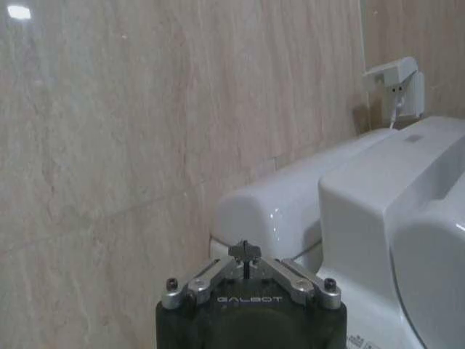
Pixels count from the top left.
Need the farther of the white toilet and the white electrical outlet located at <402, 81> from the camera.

white electrical outlet

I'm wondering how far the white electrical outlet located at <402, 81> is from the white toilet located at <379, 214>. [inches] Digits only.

21.5

